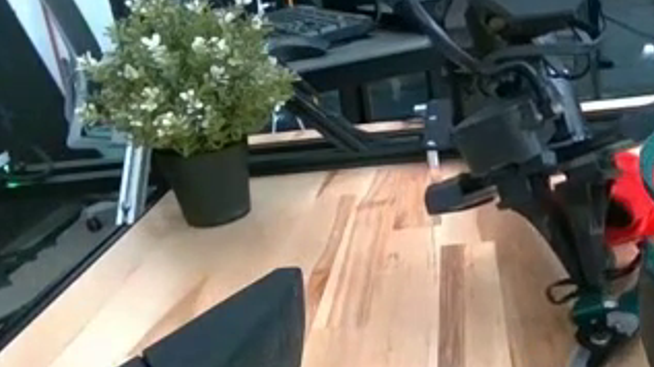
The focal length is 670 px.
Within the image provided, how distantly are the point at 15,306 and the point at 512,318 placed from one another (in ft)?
1.342

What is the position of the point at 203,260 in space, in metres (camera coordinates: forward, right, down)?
(0.605, -0.105, 0.067)

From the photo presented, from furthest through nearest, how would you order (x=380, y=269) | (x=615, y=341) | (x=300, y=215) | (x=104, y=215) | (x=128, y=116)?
(x=104, y=215)
(x=300, y=215)
(x=128, y=116)
(x=380, y=269)
(x=615, y=341)

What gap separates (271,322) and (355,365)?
0.347m

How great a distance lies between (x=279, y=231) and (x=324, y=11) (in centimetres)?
99.5

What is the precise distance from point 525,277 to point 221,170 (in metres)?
0.310

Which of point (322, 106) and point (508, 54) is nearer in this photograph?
point (508, 54)

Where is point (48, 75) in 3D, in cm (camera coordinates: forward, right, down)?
(350.8, -135.3, -53.6)

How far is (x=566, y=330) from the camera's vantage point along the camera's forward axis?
40.9cm

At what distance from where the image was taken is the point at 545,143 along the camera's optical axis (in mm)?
380

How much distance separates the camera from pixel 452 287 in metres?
0.488

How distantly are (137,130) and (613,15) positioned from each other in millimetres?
3751

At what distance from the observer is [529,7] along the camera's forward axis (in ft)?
1.190

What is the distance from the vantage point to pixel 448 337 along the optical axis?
1.411 feet

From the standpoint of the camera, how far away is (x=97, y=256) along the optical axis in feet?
2.145

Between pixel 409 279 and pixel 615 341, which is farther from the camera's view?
pixel 409 279

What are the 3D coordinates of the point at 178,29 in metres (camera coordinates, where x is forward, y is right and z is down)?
(0.597, -0.125, -0.133)

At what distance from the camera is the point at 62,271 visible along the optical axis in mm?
635

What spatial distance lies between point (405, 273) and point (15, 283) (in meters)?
0.358

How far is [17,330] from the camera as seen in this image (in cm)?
54.1

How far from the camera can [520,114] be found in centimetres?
37.3

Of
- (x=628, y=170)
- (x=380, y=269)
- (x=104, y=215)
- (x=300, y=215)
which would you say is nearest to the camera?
(x=628, y=170)
